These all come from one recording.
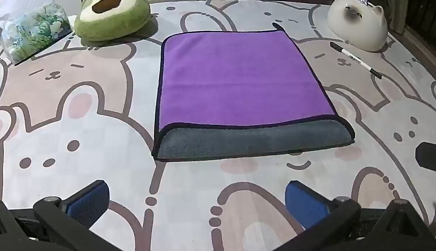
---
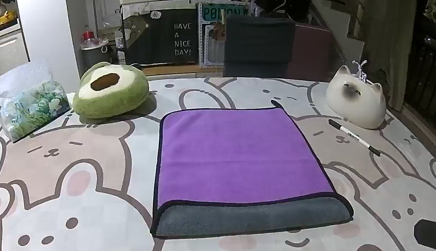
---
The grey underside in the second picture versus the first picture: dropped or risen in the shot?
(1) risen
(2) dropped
2

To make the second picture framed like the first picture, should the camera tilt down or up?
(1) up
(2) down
2

